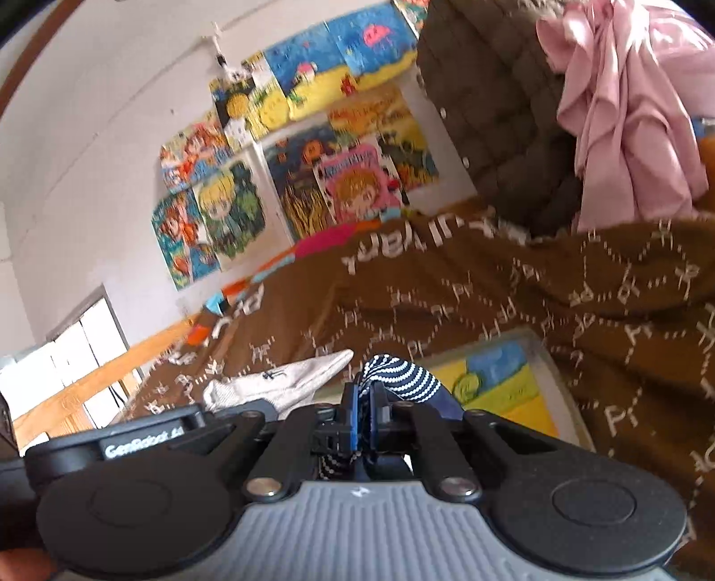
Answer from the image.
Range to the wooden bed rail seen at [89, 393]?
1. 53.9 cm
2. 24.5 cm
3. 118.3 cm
1.

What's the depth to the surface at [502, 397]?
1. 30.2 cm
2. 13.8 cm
1.

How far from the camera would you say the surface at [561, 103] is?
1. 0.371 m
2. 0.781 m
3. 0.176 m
1.

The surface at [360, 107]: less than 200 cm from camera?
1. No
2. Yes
2.

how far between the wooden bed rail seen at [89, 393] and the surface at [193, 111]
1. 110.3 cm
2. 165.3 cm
1.

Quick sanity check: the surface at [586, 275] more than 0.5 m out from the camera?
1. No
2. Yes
1.

